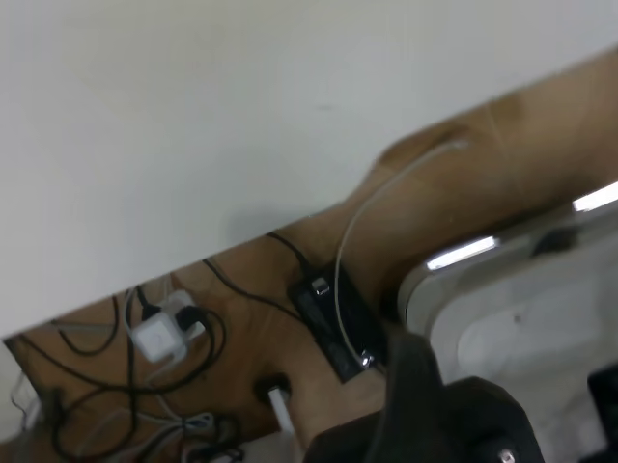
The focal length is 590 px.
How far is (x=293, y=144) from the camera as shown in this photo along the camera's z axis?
39.8 centimetres

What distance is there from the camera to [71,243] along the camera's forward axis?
0.403 m

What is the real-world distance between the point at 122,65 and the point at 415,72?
0.634 feet

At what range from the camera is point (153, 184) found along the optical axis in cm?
39.9

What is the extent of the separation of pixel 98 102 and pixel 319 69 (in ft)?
0.481

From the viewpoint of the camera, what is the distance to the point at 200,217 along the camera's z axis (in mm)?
402

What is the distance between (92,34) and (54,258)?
15.1 centimetres

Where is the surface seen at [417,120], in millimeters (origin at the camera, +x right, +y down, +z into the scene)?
(69, -80, 399)

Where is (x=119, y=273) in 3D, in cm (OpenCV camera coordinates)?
(-13.4, 2.4, 40.6)

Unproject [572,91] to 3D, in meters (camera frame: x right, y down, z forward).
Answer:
(0.195, -0.113, 0.454)

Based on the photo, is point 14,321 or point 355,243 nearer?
point 14,321

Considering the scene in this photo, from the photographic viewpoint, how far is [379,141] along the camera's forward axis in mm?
400

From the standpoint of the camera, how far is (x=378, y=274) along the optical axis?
0.467 m

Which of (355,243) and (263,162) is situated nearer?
(263,162)

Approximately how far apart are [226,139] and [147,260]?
9.9cm

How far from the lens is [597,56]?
431mm

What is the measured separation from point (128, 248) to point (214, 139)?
95mm

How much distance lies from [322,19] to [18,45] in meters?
0.198

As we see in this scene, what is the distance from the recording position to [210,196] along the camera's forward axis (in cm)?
40.1

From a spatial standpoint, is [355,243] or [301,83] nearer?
[301,83]

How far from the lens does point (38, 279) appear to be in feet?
1.329
